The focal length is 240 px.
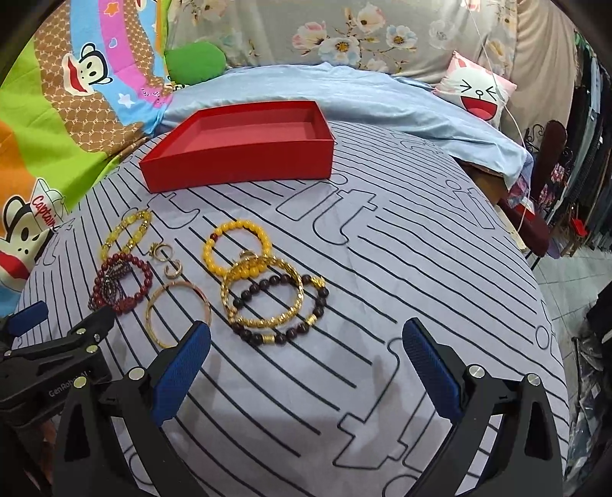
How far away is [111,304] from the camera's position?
153 mm

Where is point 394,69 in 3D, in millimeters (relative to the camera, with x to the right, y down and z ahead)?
(483, -1045, 940)

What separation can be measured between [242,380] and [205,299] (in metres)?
0.067

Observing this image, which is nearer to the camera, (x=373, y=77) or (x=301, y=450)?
(x=301, y=450)

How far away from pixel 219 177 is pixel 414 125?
527 millimetres

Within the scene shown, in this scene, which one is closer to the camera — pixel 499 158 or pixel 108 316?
pixel 108 316

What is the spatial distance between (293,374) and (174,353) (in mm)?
79

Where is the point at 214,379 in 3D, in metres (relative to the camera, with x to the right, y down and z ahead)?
(-0.059, 0.078, 0.129)

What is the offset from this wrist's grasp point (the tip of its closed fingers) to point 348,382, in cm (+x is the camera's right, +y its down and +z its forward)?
(2.4, 4.1, 0.1)

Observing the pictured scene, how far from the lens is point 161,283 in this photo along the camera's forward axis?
0.571 feet

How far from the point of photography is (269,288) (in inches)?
6.95

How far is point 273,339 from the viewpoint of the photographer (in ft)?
0.481

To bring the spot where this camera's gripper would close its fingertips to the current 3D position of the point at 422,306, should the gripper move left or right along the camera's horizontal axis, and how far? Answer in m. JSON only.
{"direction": "right", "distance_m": 0.088}

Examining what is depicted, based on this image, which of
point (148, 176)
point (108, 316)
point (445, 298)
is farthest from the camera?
point (148, 176)

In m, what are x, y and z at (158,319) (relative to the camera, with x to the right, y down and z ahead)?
(-0.115, 0.049, 0.154)

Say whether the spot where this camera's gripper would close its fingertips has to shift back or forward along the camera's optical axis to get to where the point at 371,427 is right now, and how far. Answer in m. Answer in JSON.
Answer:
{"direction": "back", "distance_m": 0.020}

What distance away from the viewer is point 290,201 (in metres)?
0.244

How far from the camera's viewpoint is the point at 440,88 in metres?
0.827

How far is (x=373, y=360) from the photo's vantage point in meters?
0.140

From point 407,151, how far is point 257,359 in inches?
15.20

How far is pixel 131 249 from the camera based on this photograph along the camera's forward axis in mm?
198

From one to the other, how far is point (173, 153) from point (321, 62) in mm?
1138

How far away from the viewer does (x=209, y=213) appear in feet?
0.757

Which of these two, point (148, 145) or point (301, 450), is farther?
point (148, 145)

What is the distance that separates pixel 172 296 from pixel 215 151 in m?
0.161

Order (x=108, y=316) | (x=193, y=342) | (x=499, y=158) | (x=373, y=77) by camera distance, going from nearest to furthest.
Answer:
(x=193, y=342)
(x=108, y=316)
(x=499, y=158)
(x=373, y=77)

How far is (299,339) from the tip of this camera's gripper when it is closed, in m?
0.029
